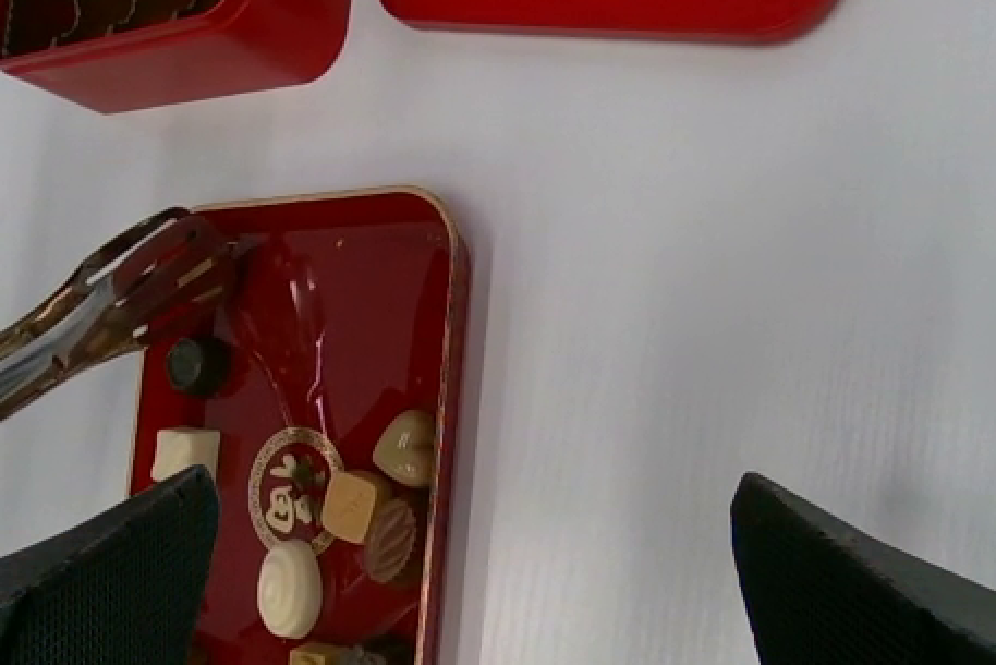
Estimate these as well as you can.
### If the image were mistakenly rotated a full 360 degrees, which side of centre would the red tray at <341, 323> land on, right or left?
left

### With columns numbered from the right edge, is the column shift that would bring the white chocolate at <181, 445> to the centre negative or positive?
negative

